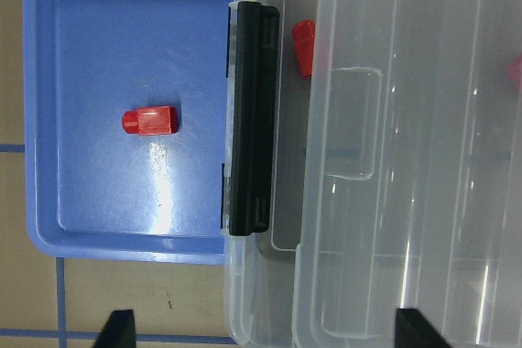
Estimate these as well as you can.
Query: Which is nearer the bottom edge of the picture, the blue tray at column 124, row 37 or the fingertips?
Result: The fingertips.
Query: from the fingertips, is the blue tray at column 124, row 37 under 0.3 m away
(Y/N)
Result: N.
